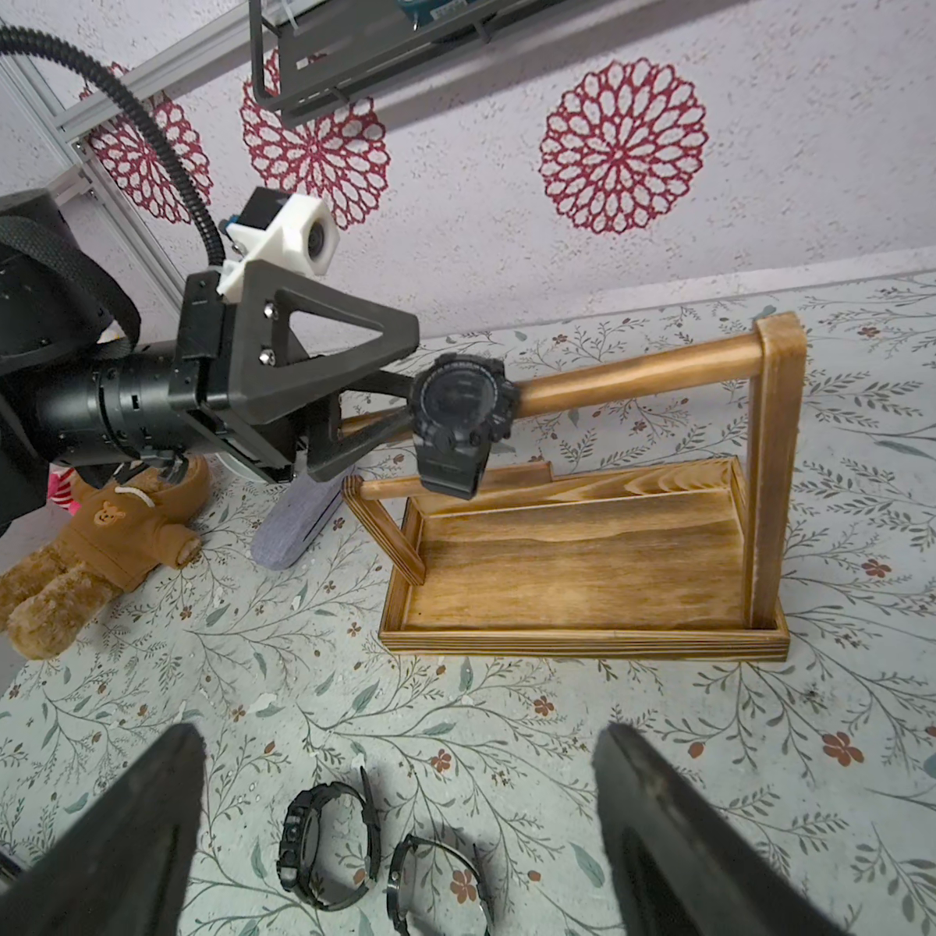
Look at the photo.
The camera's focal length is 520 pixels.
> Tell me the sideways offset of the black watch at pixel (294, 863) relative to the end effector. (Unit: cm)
Something like 7.4 cm left.
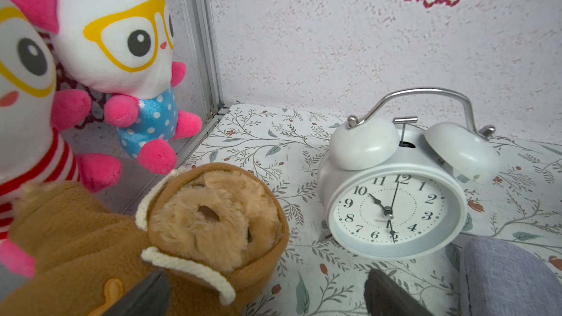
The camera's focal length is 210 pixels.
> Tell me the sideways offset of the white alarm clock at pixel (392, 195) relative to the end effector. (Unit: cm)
Something like 9.5 cm right.
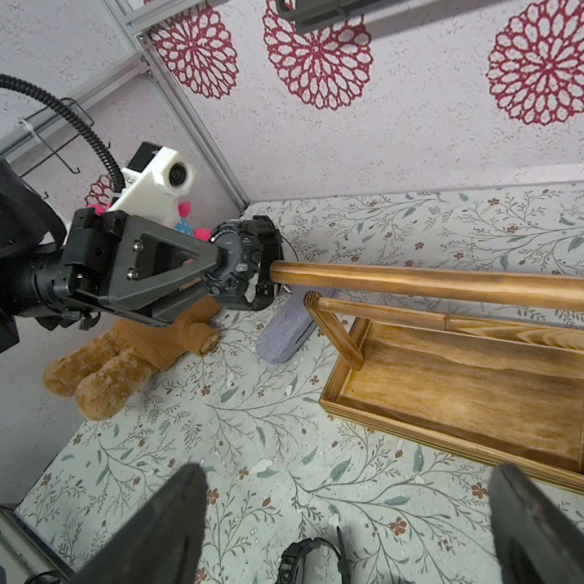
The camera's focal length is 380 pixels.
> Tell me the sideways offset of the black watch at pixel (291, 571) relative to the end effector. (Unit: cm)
Something like 5.4 cm left.
